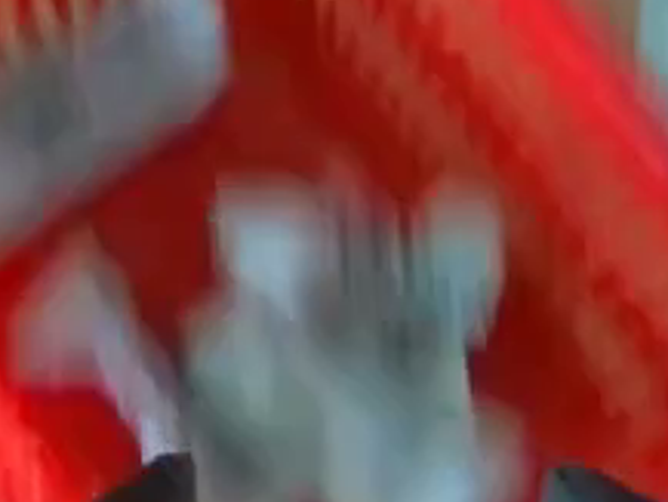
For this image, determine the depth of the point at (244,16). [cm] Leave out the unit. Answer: 20.4
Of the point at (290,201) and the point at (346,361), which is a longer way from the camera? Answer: point at (290,201)
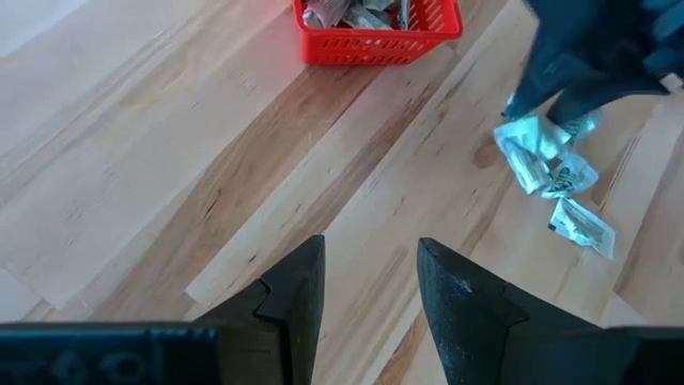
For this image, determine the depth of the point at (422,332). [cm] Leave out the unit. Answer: 24.1
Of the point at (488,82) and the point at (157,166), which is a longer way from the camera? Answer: point at (488,82)
